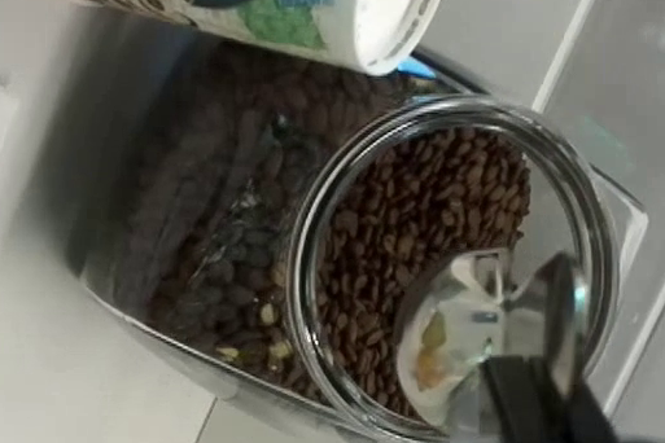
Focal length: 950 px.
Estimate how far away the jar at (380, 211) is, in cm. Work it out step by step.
Physical size ≈ 13.6 cm
Endpoints: (301, 419), (436, 65)
Size in the image = √((436 - 301)² + (419 - 65)²) = 379 px
Depth = focal length × physical size / size in the image = 950 × 13.6 / 379 = 34.1 cm
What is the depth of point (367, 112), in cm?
32.3
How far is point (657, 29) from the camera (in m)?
0.507
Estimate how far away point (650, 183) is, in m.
0.506
